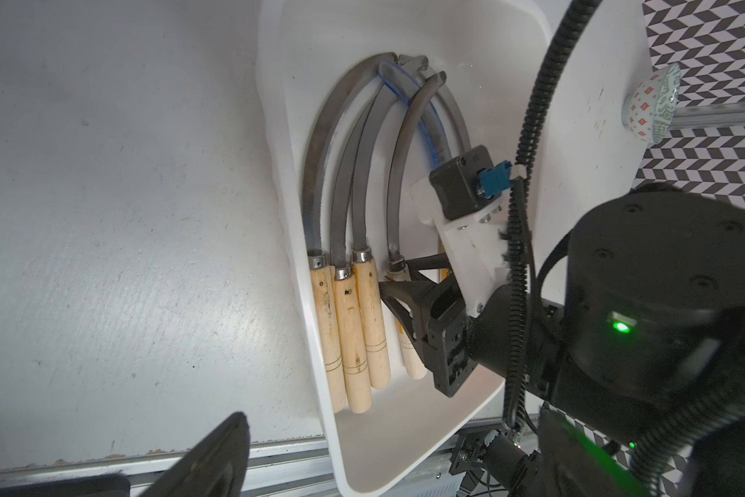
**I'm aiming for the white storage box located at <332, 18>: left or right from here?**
left

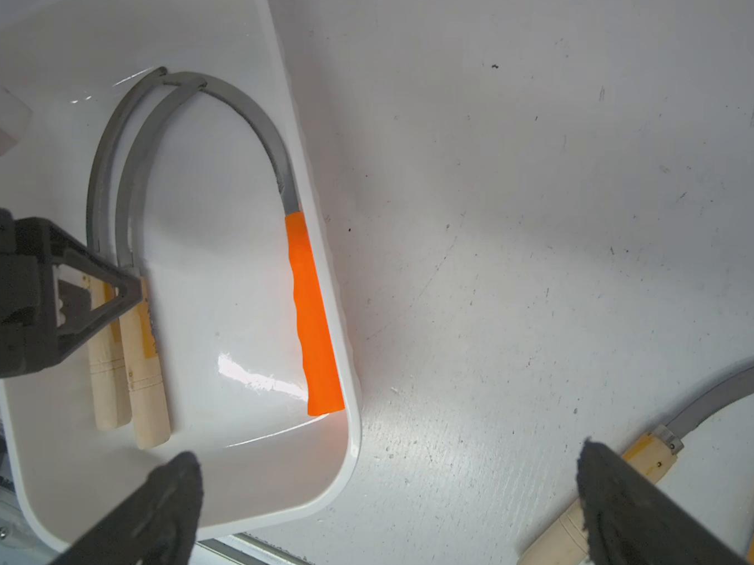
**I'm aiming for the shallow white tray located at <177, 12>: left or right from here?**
left

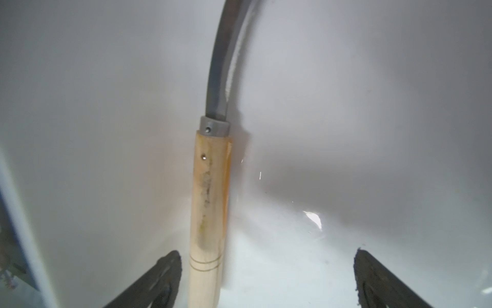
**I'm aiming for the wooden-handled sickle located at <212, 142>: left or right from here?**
left

